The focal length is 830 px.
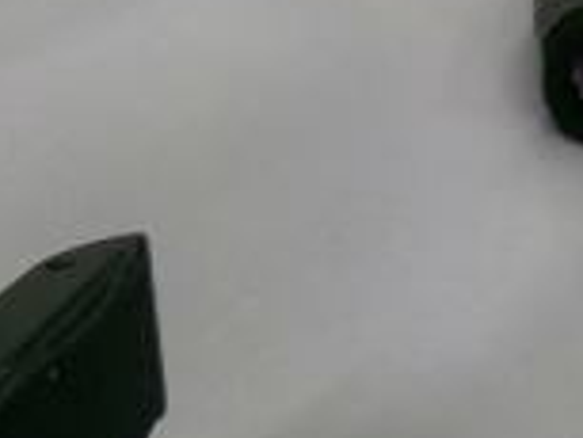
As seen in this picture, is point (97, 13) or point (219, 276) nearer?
point (219, 276)

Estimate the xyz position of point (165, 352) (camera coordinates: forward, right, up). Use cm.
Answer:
(14.8, -2.1, -2.3)

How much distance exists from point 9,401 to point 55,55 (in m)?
0.135

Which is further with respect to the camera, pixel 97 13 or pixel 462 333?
pixel 97 13

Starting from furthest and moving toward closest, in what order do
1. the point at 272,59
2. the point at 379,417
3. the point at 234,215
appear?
the point at 272,59 → the point at 234,215 → the point at 379,417

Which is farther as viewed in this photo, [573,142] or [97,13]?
[97,13]

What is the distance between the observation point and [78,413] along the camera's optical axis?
3.14 inches

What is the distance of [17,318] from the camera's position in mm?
80

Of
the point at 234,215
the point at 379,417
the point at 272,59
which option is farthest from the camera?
the point at 272,59

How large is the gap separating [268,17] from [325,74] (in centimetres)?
2.3

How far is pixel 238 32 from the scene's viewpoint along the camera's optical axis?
0.194 meters

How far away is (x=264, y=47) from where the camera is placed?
0.627ft

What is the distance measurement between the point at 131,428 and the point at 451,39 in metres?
0.131

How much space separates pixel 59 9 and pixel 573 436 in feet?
0.482

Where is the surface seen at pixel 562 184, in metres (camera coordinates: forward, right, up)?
(0.164, 0.056, 0.007)

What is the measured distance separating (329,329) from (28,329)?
7.8 cm

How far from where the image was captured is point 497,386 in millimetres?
140

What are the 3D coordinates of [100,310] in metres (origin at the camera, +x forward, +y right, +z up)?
(0.084, -0.018, -0.009)

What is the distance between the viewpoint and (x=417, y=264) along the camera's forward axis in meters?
0.156

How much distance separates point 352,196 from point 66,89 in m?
0.067

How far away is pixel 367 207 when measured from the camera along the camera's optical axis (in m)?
0.164

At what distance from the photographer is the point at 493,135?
173 millimetres

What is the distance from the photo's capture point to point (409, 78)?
18.4cm
